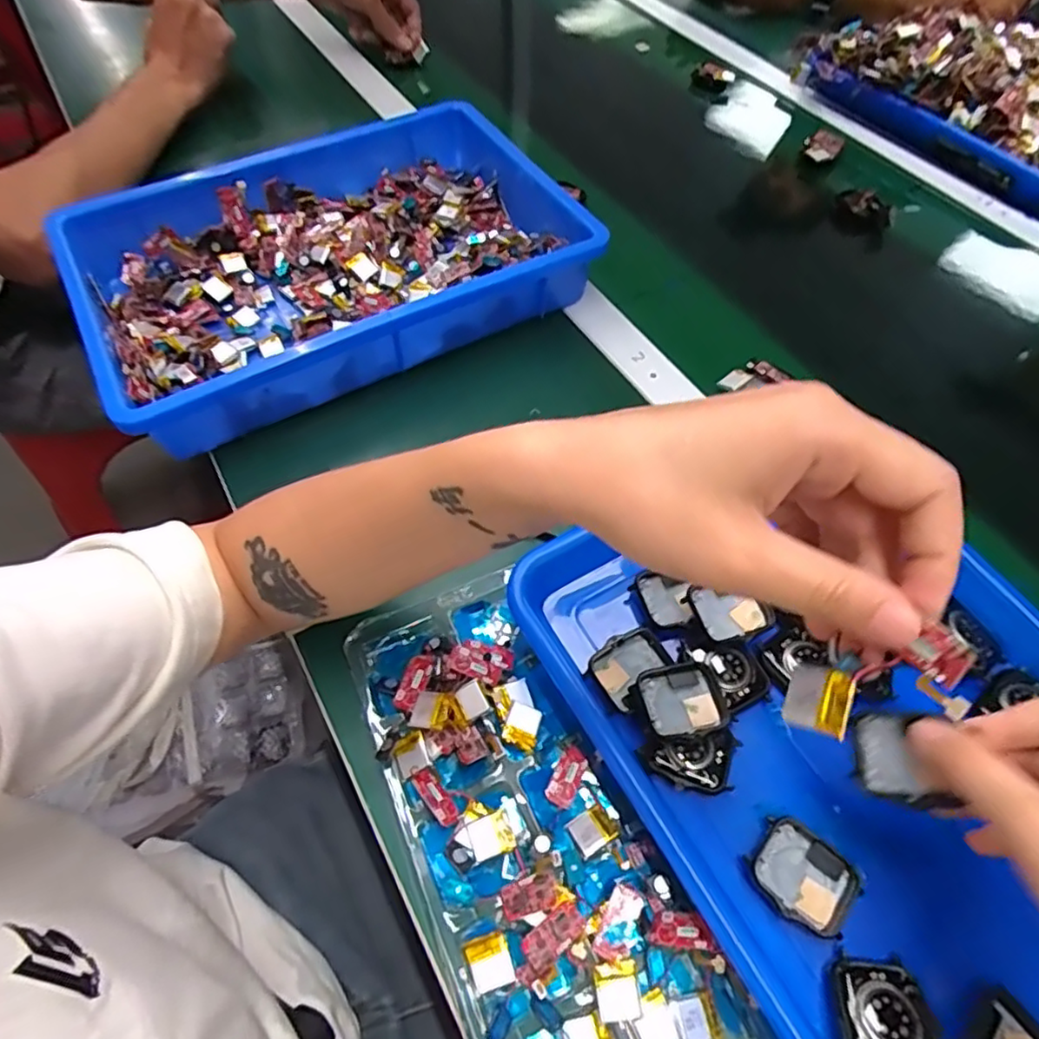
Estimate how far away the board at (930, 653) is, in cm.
18.6
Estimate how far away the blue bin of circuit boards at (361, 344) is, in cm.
50.3
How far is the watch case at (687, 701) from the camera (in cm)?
32.0
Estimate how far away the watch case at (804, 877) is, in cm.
28.8
